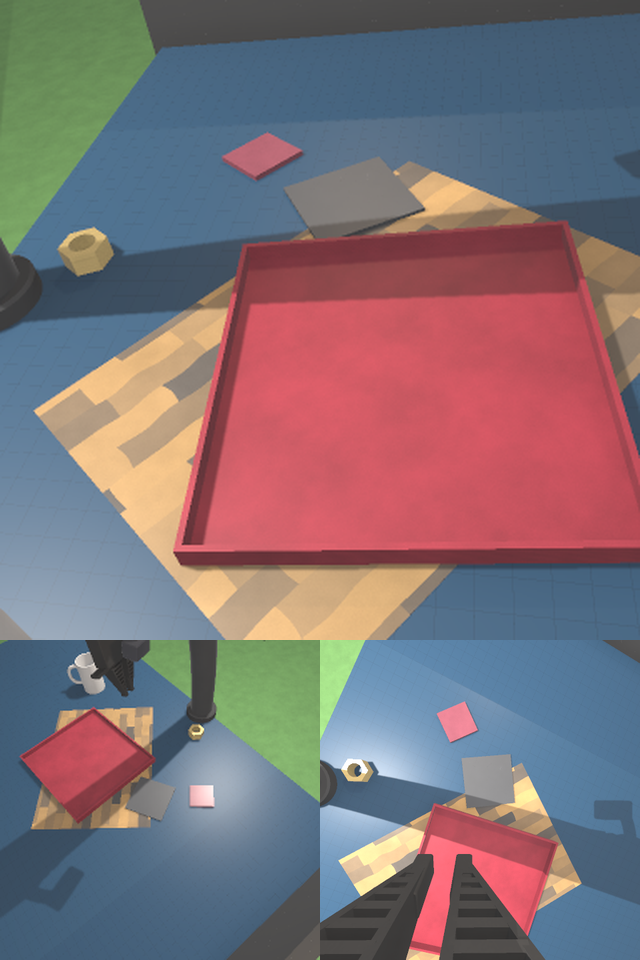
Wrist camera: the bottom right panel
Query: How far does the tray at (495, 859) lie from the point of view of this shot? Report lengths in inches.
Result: Close to 13.9 inches.
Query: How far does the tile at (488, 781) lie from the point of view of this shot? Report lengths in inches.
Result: Close to 13.5 inches.
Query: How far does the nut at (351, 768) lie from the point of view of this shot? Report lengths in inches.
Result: Close to 12.0 inches.
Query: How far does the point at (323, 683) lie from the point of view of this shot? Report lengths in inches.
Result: Close to 34.9 inches.
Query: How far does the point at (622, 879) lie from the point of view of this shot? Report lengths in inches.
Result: Close to 15.6 inches.
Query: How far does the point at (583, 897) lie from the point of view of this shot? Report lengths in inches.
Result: Close to 15.2 inches.
